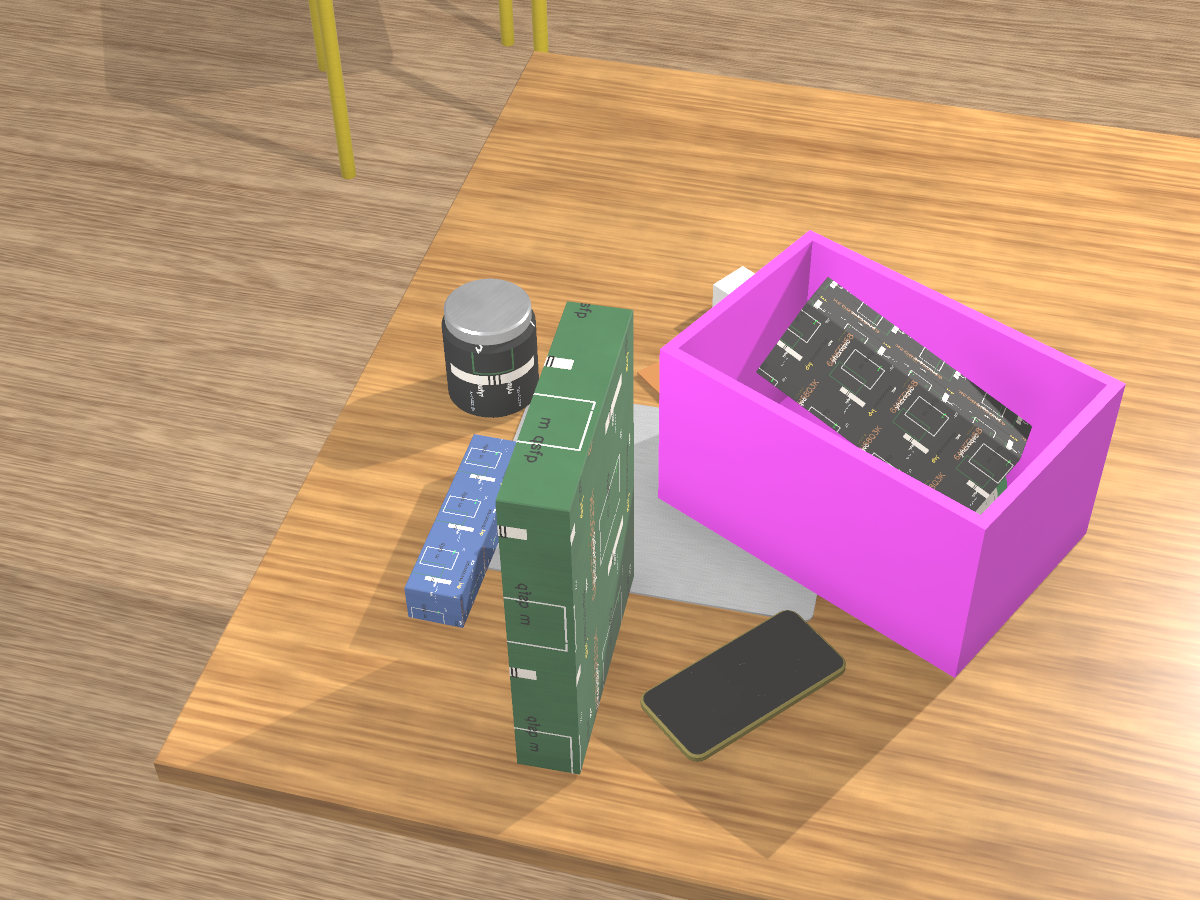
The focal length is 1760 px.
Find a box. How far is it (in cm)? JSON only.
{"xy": [569, 534], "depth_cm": 112.4}
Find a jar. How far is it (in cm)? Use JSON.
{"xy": [490, 348], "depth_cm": 152.3}
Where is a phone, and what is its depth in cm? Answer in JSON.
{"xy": [742, 685], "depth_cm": 135.7}
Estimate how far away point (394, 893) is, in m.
2.233
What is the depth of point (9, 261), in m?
3.160
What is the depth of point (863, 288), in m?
1.478
